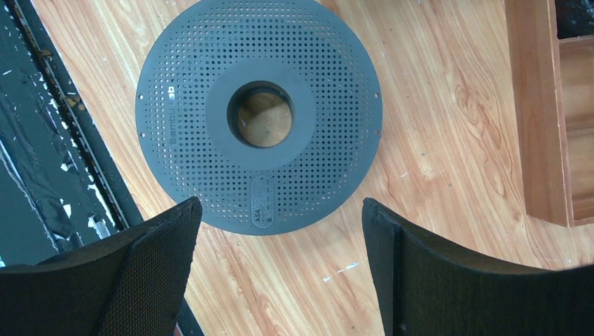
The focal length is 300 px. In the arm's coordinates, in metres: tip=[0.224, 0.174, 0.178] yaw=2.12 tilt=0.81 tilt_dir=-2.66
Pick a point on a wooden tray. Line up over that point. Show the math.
Wooden tray: at (551, 61)
Where the gripper would land: (279, 182)
Error right in the picture: about 0.247 m
Error up in the picture: about 0.109 m
Picture right, in the arm's axes = (cos(yaw), sin(yaw)) = (cos(2.12), sin(2.12)) = (-0.522, 0.853)
Picture up, in the arm's axes = (-sin(yaw), cos(yaw)) = (-0.853, -0.522)
Move = error right * picture right + error up * picture up = 0.247 * (-0.522, 0.853) + 0.109 * (-0.853, -0.522) = (-0.222, 0.154) m
Goal = tip + move = (0.224, 0.174) + (-0.222, 0.154) = (0.002, 0.328) m
Length of the move = sqrt((-0.222)^2 + 0.154^2) = 0.270 m
Lined up to begin with (within 0.02 m)? 0.270 >= 0.02, so no
